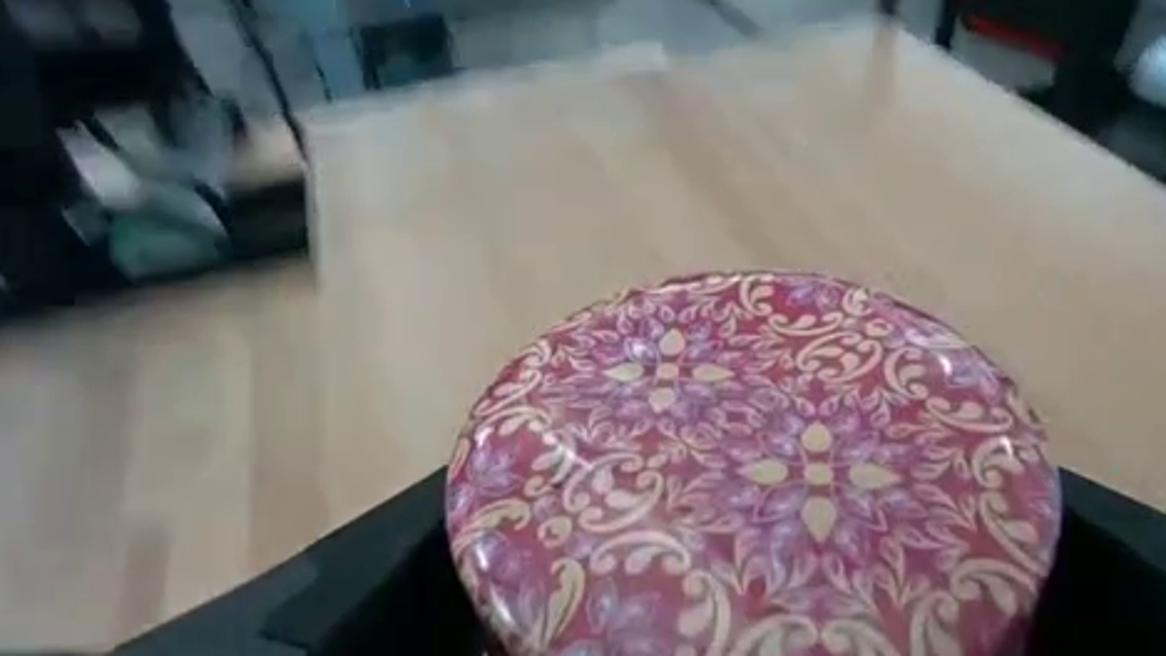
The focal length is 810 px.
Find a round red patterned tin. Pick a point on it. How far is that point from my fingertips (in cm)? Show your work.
Where the fingertips would meet: at (748, 490), depth ≈ 10.9 cm
Round red patterned tin: at (752, 518), depth ≈ 8.5 cm
Ahead = object depth - fingertip depth = 8.5 - 10.9 = -2.4 cm
Right of the fingertips ≈ -0.2 cm
Down from the fingertips ≈ -0.1 cm
Straight-line distance = √(ahead² + right² + down²) = √((-2.4)² + (-0.2)² + (-0.1)²) = 2.4 cm
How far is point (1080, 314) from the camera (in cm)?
39.6
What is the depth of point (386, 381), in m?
0.39
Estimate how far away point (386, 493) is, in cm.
33.3
